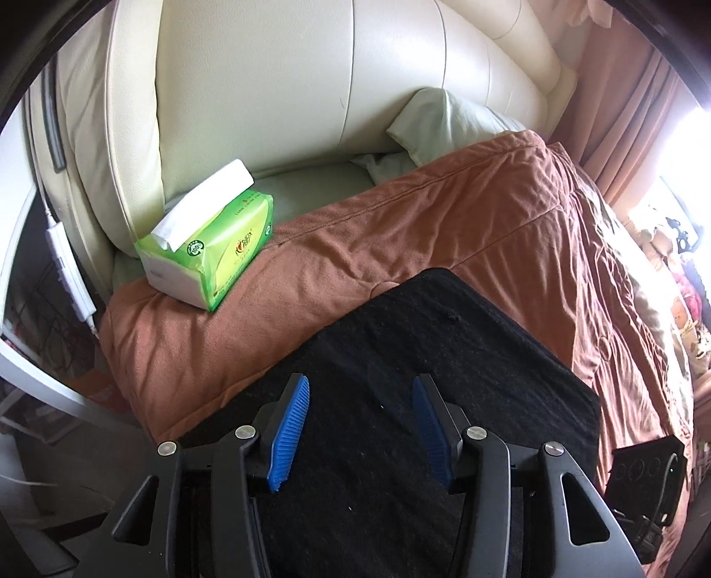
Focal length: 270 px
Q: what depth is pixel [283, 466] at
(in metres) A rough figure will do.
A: Pixel [283, 466] sits about 0.07 m away.
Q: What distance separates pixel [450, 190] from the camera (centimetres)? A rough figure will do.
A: 35 cm, roughly.
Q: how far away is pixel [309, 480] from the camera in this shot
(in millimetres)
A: Its depth is about 115 mm.
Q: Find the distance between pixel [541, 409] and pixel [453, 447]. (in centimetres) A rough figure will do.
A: Somewhere around 16 cm.
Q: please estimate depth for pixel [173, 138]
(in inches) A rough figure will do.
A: I'd estimate 8 in.
